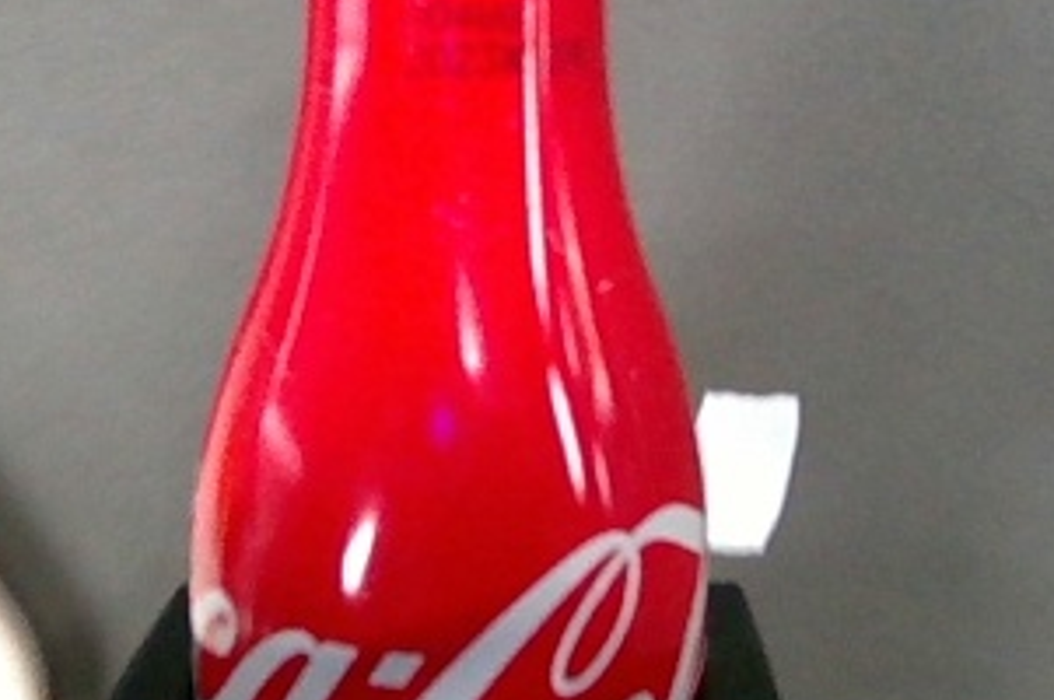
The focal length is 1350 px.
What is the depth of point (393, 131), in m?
0.109
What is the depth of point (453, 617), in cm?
10.6
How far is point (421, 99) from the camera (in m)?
0.109
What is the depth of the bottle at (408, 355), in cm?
11.6
